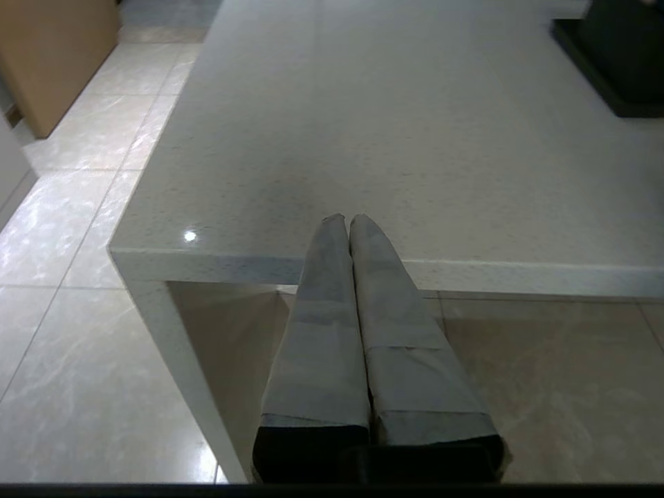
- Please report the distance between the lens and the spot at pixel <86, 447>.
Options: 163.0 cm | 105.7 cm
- 105.7 cm
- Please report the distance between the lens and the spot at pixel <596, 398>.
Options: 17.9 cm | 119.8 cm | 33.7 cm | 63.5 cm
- 119.8 cm
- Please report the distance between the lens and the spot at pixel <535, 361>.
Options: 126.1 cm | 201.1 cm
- 126.1 cm
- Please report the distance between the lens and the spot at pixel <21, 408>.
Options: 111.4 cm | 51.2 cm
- 111.4 cm
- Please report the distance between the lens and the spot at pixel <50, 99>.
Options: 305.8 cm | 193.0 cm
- 193.0 cm
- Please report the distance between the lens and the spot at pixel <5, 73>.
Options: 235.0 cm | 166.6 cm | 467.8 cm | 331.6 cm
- 166.6 cm
